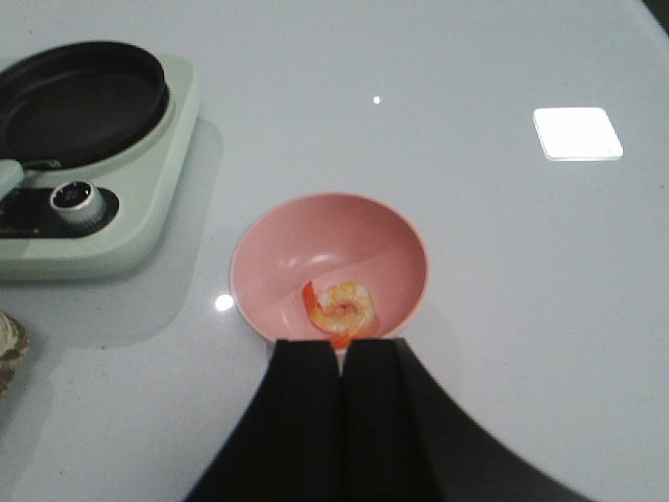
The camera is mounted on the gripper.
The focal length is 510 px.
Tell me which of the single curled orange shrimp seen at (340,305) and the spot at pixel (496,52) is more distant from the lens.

spot at pixel (496,52)

